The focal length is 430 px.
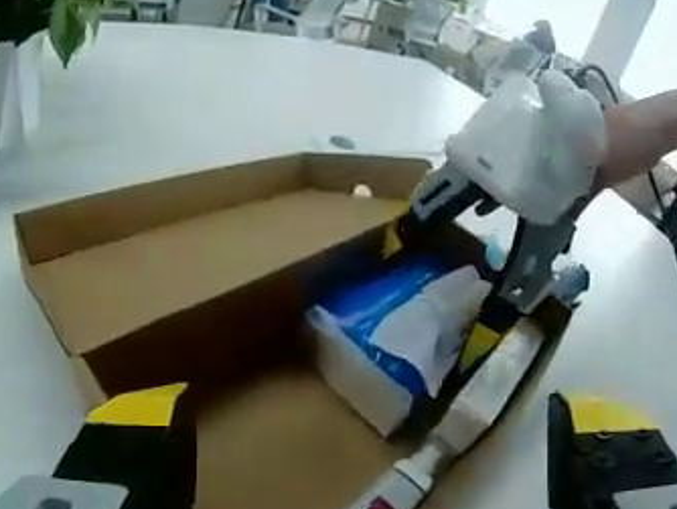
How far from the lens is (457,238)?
344mm

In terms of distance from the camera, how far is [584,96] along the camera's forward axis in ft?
0.55

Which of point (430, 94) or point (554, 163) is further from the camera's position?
point (430, 94)

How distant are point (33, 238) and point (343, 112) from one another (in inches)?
21.84

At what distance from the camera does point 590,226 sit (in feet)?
2.19

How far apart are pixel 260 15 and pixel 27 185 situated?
2355 millimetres

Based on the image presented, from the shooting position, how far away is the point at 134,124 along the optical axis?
1.579 feet

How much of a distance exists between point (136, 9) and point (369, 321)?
3.16m

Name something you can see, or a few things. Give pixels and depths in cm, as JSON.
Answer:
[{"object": "open cardboard shoe box", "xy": [167, 276], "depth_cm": 24.1}]

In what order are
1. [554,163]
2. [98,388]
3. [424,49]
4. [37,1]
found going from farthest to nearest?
[424,49]
[37,1]
[554,163]
[98,388]

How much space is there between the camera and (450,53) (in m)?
3.53

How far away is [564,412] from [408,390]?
0.15 meters

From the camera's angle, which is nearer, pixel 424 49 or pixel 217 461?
pixel 217 461

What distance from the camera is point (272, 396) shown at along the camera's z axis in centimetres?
27.6

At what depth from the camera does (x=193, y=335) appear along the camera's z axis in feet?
0.72

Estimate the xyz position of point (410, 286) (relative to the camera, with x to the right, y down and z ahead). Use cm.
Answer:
(5.2, 2.4, 30.8)

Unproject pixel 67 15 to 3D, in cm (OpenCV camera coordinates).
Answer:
(-23.4, -19.3, 26.7)

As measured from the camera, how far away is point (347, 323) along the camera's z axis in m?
0.28
